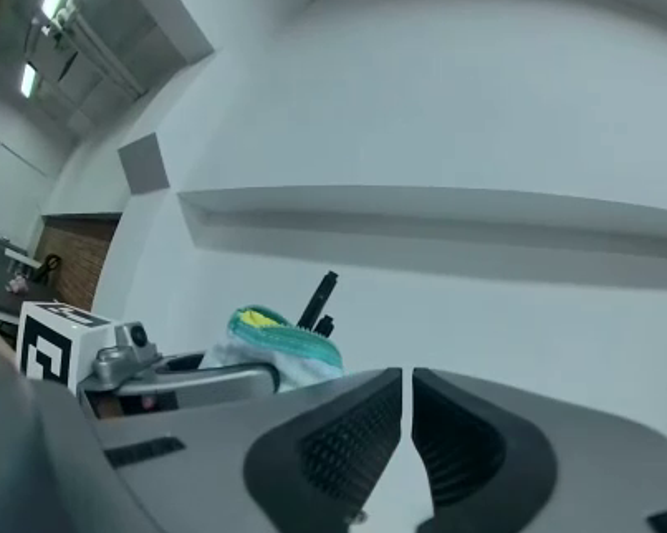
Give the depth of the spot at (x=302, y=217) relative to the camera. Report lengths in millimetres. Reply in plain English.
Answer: Estimated at 791 millimeters.
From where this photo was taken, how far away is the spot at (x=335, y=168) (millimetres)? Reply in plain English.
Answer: About 598 millimeters from the camera.
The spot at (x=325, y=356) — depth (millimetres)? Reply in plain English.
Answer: The spot at (x=325, y=356) sits about 173 millimeters away.
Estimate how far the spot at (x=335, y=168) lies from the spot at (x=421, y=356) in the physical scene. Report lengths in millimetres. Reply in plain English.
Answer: ~499 millimeters
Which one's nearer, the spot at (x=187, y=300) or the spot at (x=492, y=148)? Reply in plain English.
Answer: It looks like the spot at (x=492, y=148) is nearer.
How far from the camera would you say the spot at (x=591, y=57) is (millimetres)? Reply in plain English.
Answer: The depth is 378 millimeters.
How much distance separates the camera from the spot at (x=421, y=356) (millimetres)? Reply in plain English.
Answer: Depth: 542 millimeters.
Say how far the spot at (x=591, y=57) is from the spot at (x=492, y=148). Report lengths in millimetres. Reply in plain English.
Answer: Roughly 668 millimeters in a straight line.
